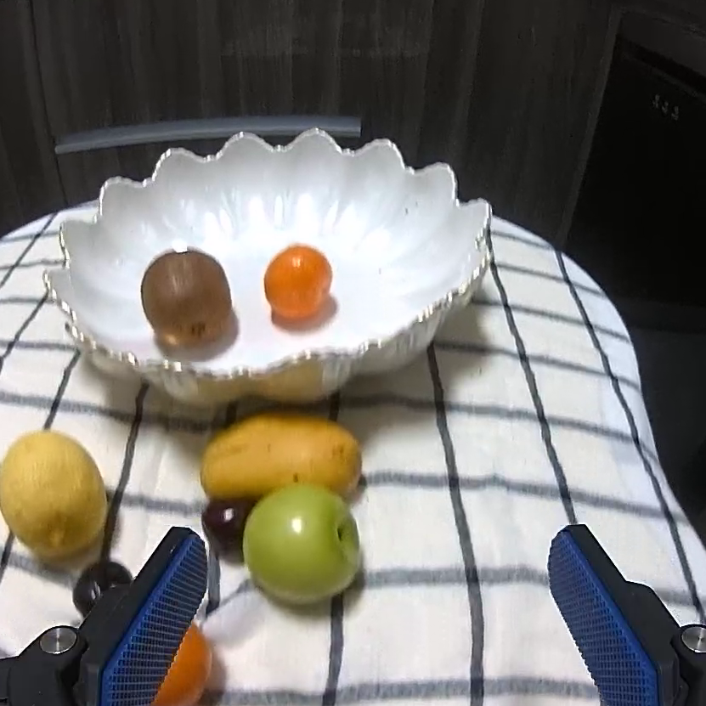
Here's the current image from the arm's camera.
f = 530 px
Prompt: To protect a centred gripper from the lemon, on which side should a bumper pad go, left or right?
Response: Left

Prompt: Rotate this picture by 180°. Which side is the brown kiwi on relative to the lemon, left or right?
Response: Left

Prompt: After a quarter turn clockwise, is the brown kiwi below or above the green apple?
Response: Above

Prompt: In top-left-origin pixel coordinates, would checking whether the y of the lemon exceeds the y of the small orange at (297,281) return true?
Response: Yes

